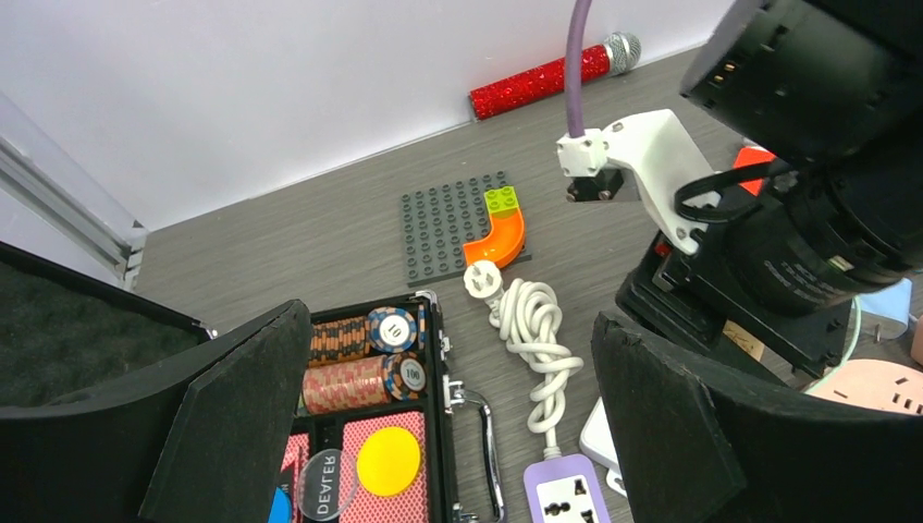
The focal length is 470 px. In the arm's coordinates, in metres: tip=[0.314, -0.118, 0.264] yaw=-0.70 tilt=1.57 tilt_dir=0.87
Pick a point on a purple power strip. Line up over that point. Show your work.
Purple power strip: at (571, 465)
Where the gripper would land: (523, 509)
Offset right in the picture ≈ 0.038 m
Offset up in the picture ≈ 0.019 m
Picture right, in the arm's axes = (cos(yaw), sin(yaw)) = (cos(-0.70), sin(-0.70)) = (0.765, -0.644)
Picture up, in the arm's axes = (-sin(yaw), cos(yaw)) = (0.644, 0.765)
Move = offset right × picture right + offset up × picture up = 0.038 × (0.765, -0.644) + 0.019 × (0.644, 0.765) = (0.041, -0.010) m
New position = tip + move = (0.314, -0.118) + (0.041, -0.010) = (0.355, -0.128) m
Length of the move = √(0.041² + (-0.010)²) = 0.042 m
Lined up to begin with (within 0.02 m)? 0.042 ≥ 0.02, so no
